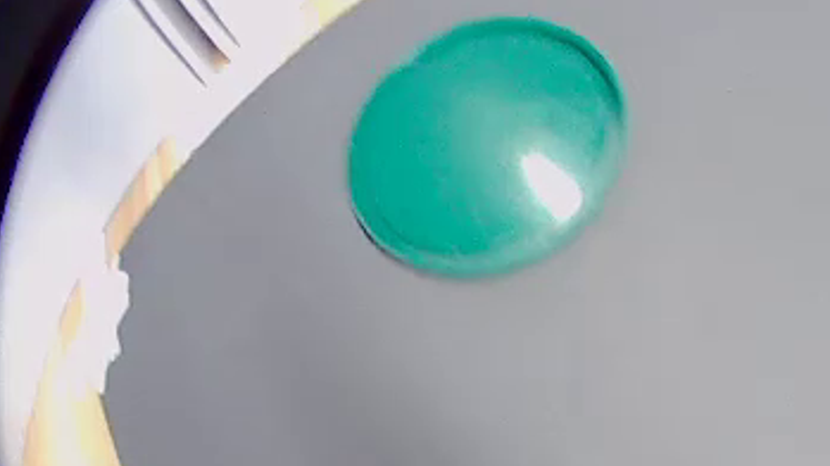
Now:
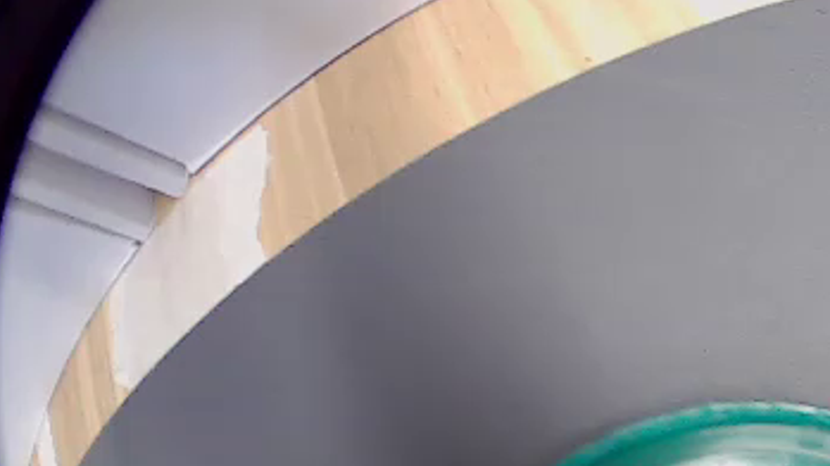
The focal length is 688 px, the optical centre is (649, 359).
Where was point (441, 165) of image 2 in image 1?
[364, 9]
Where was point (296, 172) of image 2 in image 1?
[301, 31]
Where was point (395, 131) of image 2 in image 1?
[345, 6]
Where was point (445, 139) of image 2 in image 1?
[366, 2]
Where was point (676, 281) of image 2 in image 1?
[451, 14]
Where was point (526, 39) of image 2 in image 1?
out of view
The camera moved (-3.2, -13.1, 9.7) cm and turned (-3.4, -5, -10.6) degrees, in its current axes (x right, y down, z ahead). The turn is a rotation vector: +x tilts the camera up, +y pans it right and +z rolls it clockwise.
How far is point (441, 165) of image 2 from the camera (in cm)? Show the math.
Match in image 1: (364, 9)
Lens distortion: too large to triangulate
Estimated depth ≈ 9.6 cm
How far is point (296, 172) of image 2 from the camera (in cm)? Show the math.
Match in image 1: (301, 31)
Lens distortion: too large to triangulate
Estimated depth ≈ 9.7 cm
